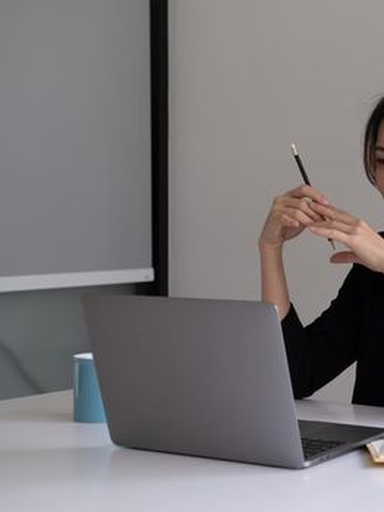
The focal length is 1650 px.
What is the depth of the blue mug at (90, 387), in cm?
250.6
